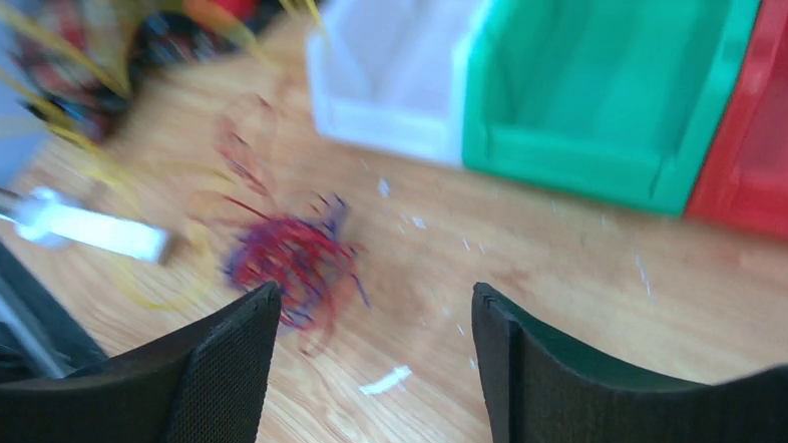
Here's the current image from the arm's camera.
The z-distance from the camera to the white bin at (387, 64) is 35.8 centimetres.
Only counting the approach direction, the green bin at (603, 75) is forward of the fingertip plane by 18.9 centimetres.
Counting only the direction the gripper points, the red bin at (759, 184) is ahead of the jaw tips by 6.1 centimetres.
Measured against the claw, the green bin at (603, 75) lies right.
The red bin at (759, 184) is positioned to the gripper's right.
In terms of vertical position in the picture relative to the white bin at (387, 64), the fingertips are further down.
